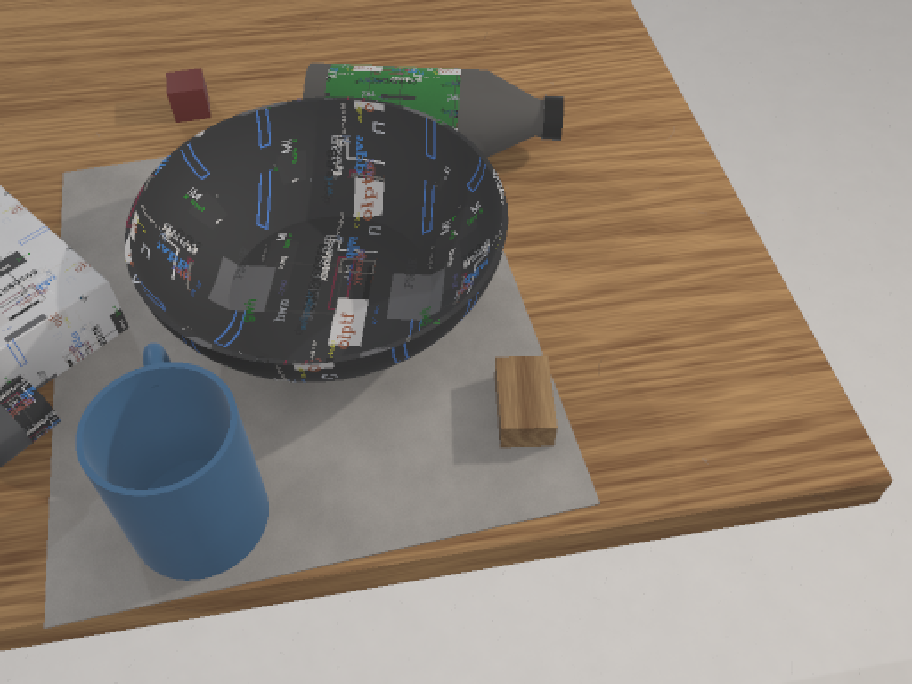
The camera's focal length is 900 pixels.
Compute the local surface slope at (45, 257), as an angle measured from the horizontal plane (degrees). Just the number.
0
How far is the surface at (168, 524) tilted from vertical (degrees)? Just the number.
0
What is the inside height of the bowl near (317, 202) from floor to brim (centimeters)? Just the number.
6.3
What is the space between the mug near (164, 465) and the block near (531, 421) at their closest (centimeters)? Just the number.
12.8
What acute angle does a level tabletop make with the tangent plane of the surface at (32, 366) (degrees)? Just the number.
90
